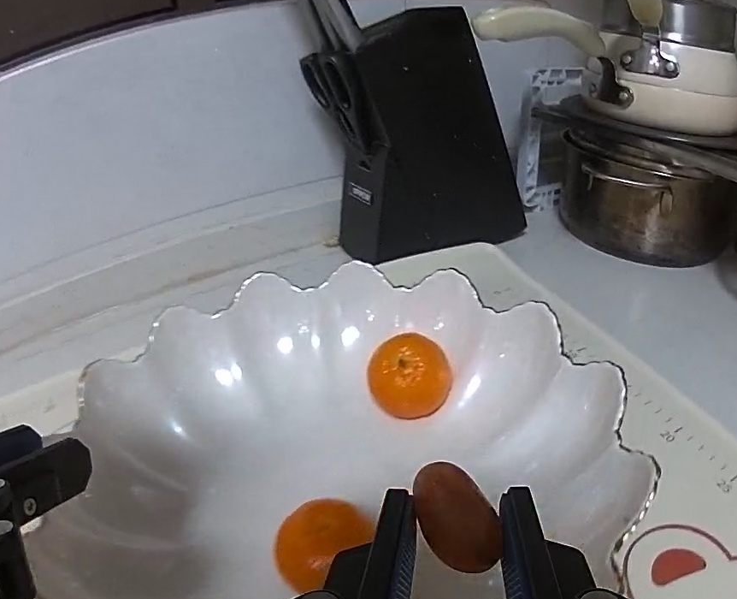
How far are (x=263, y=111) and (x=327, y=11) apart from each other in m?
0.147

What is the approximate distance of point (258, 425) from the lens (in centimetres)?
31.0

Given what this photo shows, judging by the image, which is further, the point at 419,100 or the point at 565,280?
the point at 565,280

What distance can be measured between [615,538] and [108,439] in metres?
0.254

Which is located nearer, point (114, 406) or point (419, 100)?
point (114, 406)

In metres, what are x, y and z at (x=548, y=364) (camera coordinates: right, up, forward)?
(0.093, -0.033, 0.262)

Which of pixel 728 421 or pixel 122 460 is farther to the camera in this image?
pixel 728 421

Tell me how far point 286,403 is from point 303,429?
0.023 metres

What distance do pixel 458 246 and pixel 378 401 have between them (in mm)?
232

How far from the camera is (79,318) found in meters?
0.467

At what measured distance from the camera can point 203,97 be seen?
0.451m

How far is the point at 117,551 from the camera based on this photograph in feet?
0.696

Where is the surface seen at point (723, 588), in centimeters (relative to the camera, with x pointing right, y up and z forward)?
(16.7, -13.6, 18.2)

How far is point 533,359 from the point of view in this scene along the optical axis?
269 mm

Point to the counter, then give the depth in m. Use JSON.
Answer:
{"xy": [731, 325], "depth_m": 0.371}

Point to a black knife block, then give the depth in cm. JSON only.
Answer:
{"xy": [419, 137], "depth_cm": 42.3}

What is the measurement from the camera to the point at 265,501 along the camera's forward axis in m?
0.262

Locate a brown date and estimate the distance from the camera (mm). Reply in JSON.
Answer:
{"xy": [459, 528], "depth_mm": 107}

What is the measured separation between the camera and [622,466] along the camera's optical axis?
19.0cm

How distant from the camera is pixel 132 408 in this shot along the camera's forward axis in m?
0.280
